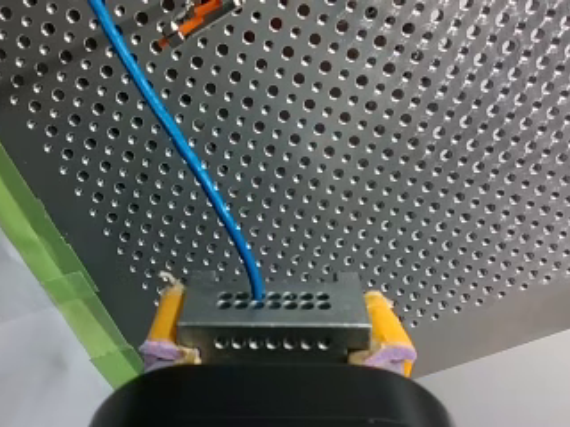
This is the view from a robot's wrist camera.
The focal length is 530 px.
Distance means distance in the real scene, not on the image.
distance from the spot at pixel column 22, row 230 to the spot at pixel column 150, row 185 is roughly twelve centimetres
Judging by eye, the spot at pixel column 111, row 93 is thirty-eight centimetres from the camera.
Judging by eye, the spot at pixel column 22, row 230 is forty-three centimetres from the camera.
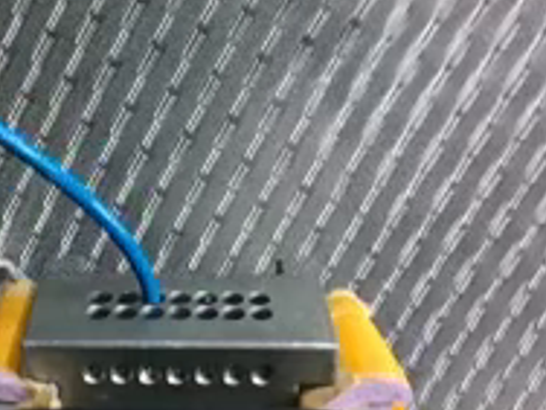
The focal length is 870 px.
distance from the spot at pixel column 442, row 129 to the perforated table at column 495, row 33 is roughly four centimetres
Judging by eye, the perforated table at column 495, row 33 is thirty-seven centimetres from the camera.
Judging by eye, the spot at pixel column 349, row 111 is thirty-eight centimetres from the camera.
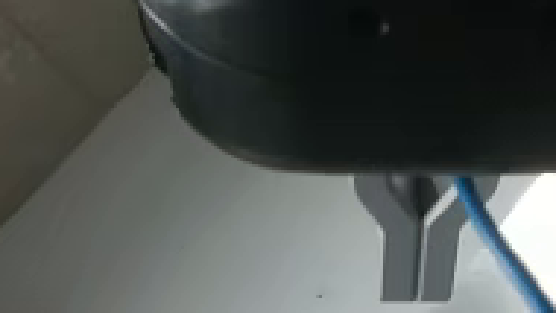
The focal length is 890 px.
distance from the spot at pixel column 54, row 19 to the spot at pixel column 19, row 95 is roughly twenty-one centimetres
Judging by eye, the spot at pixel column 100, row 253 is one hundred ninety-two centimetres from the camera.
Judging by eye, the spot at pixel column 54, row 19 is two hundred thirty-one centimetres from the camera.
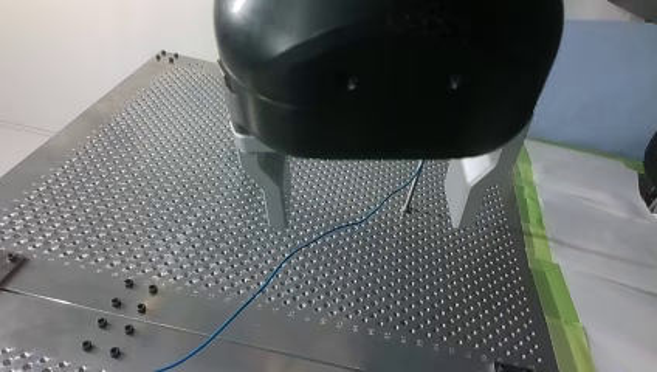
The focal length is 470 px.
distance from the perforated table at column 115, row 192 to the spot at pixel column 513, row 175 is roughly seventy-two centimetres
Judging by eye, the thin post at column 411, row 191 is seventy-six centimetres from the camera.
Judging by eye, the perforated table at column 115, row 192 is sixty-nine centimetres from the camera.
